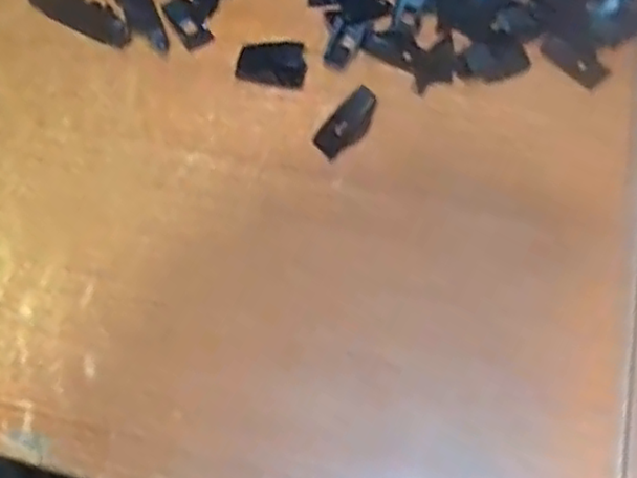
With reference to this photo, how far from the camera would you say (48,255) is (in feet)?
1.268

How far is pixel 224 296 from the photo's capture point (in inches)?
14.42

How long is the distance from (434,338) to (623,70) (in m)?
0.205

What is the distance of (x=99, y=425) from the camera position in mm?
343

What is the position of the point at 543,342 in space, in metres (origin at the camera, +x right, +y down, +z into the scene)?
(0.106, 0.049, 0.348)

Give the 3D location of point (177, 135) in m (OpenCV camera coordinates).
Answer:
(-0.082, -0.060, 0.422)

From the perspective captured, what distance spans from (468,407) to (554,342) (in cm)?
5.2

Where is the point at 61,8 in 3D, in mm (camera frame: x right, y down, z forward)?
(-164, -147, 461)

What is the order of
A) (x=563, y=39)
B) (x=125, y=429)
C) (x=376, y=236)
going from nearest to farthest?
1. (x=125, y=429)
2. (x=376, y=236)
3. (x=563, y=39)

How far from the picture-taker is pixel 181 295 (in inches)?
14.56

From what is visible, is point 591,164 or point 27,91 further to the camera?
point 27,91

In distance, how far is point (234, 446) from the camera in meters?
0.335

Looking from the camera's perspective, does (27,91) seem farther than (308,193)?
Yes

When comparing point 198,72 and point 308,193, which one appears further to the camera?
point 198,72

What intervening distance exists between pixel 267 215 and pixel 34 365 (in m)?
0.140

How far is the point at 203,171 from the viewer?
40.9cm

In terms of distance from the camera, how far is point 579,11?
440 mm

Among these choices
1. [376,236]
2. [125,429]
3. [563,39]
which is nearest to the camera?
[125,429]

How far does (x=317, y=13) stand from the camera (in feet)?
1.505

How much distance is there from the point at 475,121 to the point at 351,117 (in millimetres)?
72

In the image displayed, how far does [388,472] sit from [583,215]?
0.165m

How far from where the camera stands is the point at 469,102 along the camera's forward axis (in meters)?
0.422

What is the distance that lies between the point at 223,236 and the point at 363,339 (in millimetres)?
94
